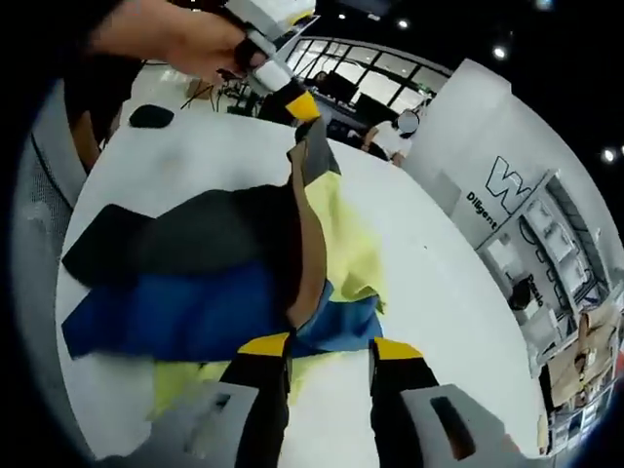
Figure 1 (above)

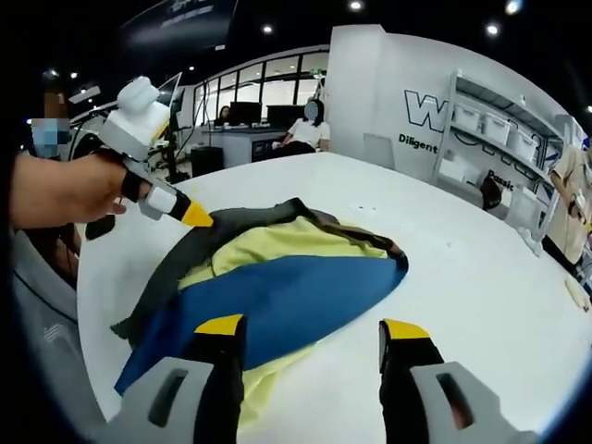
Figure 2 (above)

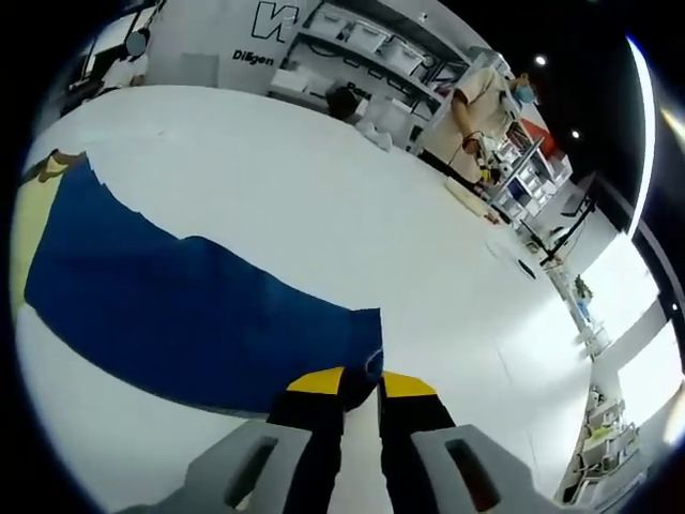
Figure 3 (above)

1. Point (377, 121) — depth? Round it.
155 centimetres
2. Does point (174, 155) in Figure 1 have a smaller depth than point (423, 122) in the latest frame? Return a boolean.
true
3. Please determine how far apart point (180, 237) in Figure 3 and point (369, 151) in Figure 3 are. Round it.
56 centimetres
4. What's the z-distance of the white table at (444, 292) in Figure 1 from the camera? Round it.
33 centimetres
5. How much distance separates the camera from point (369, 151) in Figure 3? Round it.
57 centimetres
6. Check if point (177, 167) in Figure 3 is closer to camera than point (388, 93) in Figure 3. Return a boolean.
true
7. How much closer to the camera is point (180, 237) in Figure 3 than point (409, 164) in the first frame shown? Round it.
215 centimetres
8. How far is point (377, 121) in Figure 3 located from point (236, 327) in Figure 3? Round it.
190 centimetres
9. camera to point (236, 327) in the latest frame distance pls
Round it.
11 centimetres
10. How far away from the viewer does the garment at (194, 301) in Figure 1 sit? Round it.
11 centimetres
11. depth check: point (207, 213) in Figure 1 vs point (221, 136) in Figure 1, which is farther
point (221, 136) in Figure 1
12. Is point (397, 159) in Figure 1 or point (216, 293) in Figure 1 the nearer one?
point (216, 293) in Figure 1
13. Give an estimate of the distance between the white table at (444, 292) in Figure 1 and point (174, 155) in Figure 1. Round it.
50 centimetres
